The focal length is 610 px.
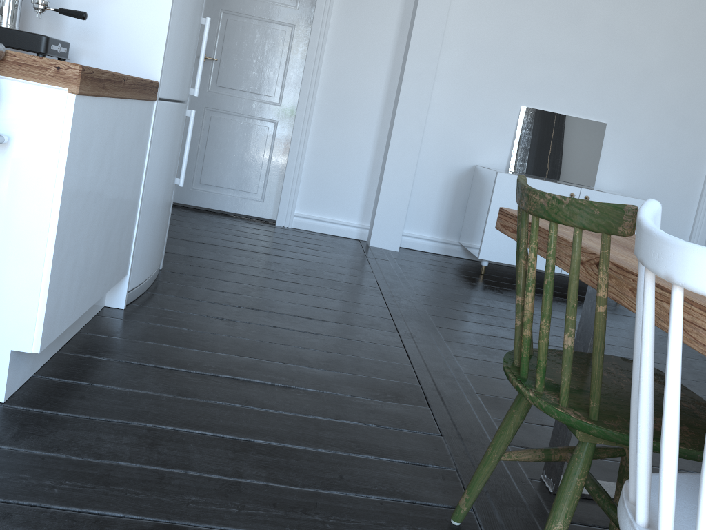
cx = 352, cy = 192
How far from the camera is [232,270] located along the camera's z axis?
10.3ft

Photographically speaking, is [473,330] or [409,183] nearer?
[473,330]

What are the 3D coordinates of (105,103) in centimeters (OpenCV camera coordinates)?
(-69, -25, 170)

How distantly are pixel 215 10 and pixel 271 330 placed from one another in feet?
9.31

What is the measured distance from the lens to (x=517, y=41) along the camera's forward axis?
4.57m

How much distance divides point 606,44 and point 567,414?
4176mm

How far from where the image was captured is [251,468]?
1.48 meters

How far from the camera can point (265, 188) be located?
4.63 metres

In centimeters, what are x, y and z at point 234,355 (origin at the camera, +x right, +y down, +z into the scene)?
(-41, 57, 211)

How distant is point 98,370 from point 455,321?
5.75ft

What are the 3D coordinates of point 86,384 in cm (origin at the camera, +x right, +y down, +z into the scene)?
(-76, 55, 173)

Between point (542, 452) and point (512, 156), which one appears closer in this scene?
point (542, 452)

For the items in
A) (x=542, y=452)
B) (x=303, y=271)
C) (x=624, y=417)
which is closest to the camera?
(x=624, y=417)

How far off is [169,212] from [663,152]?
12.6 ft

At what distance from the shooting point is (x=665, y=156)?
478 cm

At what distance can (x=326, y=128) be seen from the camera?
14.9 ft

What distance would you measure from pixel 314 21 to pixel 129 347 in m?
3.01

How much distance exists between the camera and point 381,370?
2.24 metres

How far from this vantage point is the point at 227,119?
4536 millimetres

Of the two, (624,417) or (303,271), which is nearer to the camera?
(624,417)

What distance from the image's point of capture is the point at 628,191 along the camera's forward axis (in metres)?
4.79

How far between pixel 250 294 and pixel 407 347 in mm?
781

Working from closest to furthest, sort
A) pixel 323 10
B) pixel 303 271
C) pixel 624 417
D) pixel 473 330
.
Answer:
1. pixel 624 417
2. pixel 473 330
3. pixel 303 271
4. pixel 323 10
